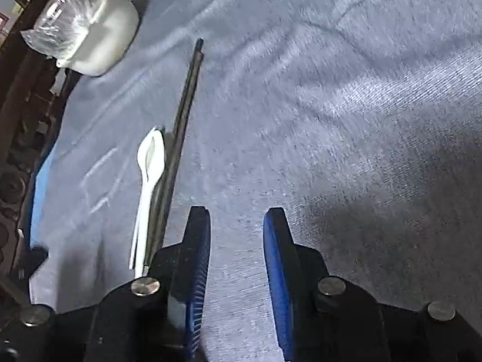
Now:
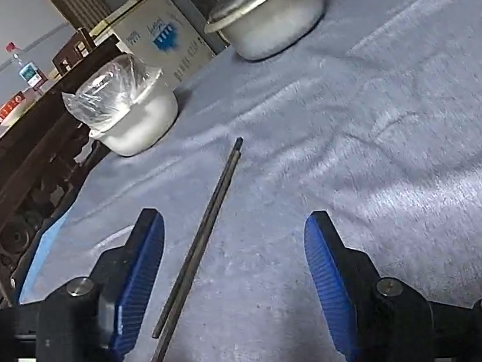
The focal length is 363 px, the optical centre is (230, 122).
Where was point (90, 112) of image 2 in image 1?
[51, 44]
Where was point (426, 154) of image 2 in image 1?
[392, 39]
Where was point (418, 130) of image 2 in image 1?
[382, 11]
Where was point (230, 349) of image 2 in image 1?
[219, 268]
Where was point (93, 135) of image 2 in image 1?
[61, 64]
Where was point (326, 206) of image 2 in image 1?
[292, 103]
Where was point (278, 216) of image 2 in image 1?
[246, 120]
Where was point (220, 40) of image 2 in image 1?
out of view
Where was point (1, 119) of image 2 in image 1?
out of view
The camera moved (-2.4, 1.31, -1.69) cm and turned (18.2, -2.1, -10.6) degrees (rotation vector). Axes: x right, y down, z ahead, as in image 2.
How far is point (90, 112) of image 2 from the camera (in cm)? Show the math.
In image 1: (51, 44)
Lens distortion: too large to triangulate
Depth by eye ≈ 60.1 cm
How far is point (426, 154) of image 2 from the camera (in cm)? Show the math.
In image 1: (392, 39)
Lens distortion: too large to triangulate
Depth by eye ≈ 22.8 cm
